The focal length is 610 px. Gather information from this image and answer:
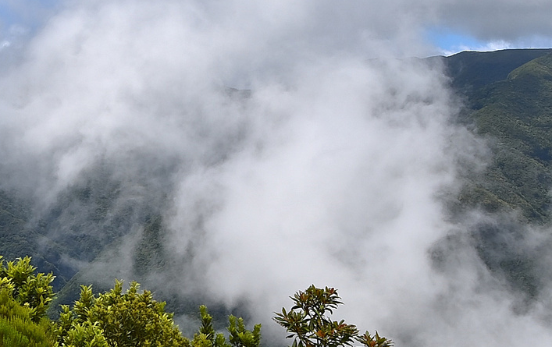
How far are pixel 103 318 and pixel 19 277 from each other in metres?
2.43

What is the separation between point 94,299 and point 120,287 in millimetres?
1162

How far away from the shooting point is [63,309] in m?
16.2

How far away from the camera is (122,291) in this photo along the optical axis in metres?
16.7

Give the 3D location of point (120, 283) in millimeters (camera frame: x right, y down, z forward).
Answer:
(-4534, 3183, 17255)

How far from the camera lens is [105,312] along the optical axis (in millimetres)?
15325

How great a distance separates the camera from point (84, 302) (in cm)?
1743

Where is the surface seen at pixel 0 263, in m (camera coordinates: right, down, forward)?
(-7.40, 2.50, 15.35)

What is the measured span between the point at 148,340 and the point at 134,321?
22.7 inches

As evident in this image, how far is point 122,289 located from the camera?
55.7 ft

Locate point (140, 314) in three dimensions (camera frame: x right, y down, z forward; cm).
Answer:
(-346, 354, 1519)

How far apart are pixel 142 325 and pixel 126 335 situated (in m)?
0.49

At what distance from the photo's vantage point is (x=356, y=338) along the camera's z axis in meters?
7.75

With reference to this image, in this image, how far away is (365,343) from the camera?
7.39m

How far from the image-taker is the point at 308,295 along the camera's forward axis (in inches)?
319

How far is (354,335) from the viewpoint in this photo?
7732mm
